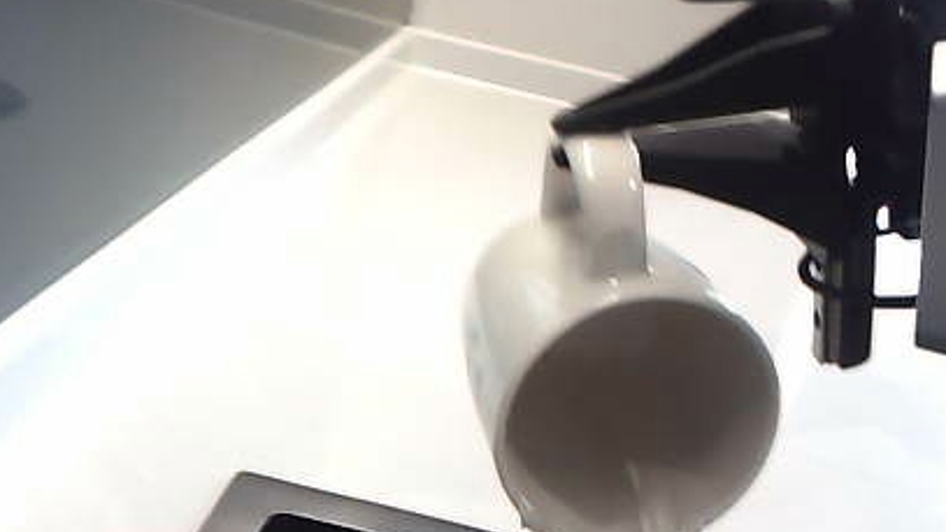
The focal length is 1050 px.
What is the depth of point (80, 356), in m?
0.557
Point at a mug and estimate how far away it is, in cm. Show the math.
Location: (621, 384)
Endpoints: (484, 431), (707, 284)
Size in pixels = sqrt((707 - 484)^2 + (431 - 284)^2) = 267 px
Physical size ≈ 7.9 cm
Depth = focal length * physical size / size in pixels = 1050 * 7.9 / 267 = 31.1 cm
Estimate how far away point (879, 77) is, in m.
0.300
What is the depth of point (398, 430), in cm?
58.2
